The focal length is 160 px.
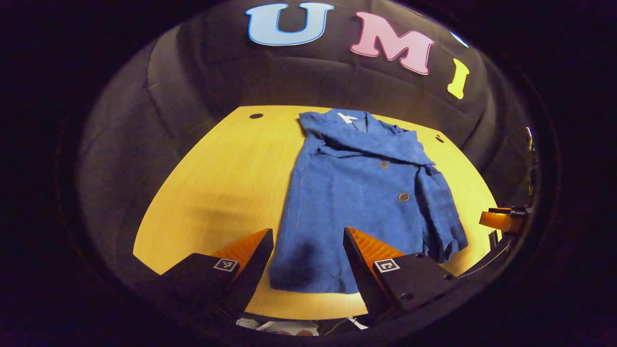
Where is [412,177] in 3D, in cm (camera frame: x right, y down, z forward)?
(23.7, 0.1, 29.3)

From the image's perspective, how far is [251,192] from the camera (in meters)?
0.268

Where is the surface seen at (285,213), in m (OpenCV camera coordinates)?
(-0.035, 0.064, 0.232)

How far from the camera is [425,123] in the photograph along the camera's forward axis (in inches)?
23.05

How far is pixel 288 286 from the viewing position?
5.76 inches

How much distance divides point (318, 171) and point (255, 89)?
1.727ft

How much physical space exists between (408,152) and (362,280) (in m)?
0.392

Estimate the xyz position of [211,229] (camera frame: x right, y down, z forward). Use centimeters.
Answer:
(-15.7, 9.8, 20.2)

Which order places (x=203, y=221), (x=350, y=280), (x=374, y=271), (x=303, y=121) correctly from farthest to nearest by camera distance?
1. (x=303, y=121)
2. (x=203, y=221)
3. (x=350, y=280)
4. (x=374, y=271)

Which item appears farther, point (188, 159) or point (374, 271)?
point (188, 159)

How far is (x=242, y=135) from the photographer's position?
42.2cm

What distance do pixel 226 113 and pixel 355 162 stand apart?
2.184 feet

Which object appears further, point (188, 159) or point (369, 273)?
point (188, 159)

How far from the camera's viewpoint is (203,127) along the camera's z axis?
57.5 centimetres

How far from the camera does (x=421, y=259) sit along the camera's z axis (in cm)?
6.1

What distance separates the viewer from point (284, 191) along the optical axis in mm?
274

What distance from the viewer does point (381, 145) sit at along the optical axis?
362 millimetres

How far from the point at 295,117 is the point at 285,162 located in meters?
0.281

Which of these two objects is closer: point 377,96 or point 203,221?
point 203,221

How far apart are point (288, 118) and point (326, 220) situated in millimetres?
440

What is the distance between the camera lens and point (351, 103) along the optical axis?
0.585 metres

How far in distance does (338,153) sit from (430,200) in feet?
0.758

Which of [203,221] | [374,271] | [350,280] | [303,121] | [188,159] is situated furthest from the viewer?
[303,121]
